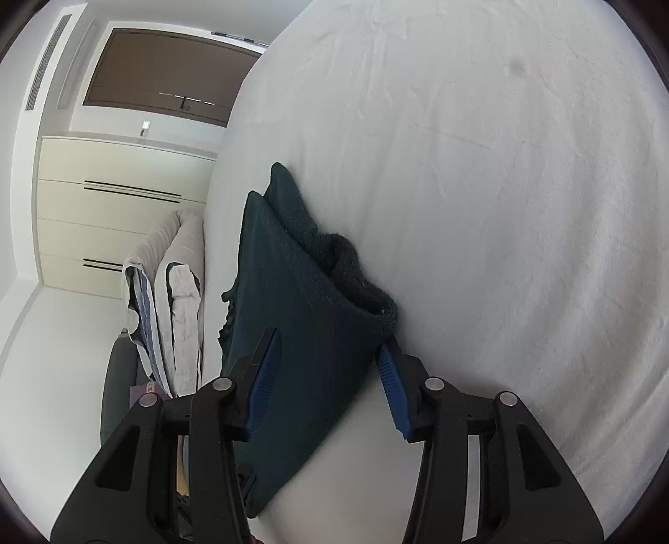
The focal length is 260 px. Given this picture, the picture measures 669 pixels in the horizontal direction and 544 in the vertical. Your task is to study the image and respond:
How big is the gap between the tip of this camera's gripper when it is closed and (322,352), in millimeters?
22

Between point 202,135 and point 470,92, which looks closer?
point 470,92

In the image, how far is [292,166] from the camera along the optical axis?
0.260 metres

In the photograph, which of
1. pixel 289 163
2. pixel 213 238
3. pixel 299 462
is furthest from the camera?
pixel 213 238

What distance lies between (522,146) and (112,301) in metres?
3.419

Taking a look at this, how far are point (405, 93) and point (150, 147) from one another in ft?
7.581

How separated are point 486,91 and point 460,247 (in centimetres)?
8.2

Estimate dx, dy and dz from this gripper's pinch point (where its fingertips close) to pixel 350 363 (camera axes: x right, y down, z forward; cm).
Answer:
(1.0, 1.0, 0.2)

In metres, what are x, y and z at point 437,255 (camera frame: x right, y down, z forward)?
(0.049, -0.009, 0.111)

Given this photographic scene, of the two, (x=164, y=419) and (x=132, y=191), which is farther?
(x=132, y=191)

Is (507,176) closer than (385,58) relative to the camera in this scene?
Yes

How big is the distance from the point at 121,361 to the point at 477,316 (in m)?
2.507

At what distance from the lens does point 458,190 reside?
10.3cm

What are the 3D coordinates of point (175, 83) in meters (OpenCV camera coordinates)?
(-1.486, -1.857, 1.669)

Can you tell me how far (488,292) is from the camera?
88 mm

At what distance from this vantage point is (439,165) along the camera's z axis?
0.367ft

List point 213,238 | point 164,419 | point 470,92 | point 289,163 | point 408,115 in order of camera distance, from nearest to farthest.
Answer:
point 164,419 < point 470,92 < point 408,115 < point 289,163 < point 213,238

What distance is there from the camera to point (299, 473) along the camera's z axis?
0.183 meters

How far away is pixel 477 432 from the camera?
0.211 feet

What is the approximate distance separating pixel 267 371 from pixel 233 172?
563mm

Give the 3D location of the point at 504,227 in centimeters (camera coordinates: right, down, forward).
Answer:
(6.8, -1.9, 8.4)

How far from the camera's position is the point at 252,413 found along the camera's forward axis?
7.0 centimetres

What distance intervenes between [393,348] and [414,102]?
0.456 ft

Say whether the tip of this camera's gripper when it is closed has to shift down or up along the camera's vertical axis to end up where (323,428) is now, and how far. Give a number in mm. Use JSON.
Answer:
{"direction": "down", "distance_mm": 68}

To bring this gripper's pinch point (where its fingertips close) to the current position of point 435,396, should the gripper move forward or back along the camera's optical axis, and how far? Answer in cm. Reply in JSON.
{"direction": "back", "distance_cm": 5.8}

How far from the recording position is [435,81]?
0.111 m

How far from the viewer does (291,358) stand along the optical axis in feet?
0.602
